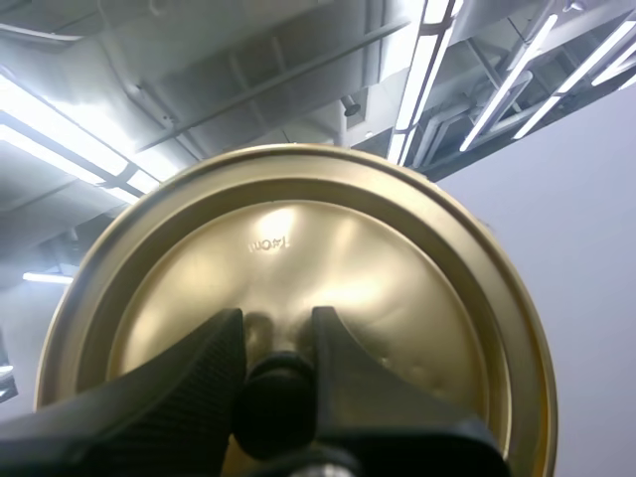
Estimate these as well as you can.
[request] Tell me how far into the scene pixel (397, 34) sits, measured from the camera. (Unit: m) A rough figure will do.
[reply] 2.1
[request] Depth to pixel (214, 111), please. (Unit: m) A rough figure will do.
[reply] 2.1
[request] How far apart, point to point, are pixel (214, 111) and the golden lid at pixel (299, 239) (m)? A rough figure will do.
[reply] 2.2
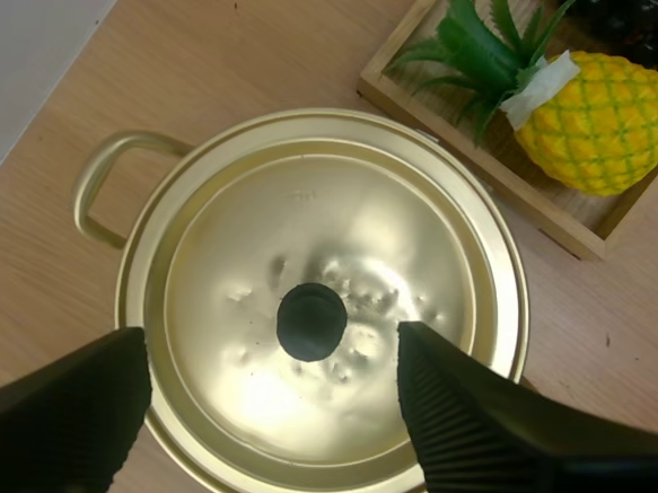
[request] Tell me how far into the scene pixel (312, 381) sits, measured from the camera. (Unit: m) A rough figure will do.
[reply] 0.2
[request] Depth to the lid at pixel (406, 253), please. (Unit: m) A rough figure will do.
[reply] 0.2
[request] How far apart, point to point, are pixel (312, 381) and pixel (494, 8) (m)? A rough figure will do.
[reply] 0.2
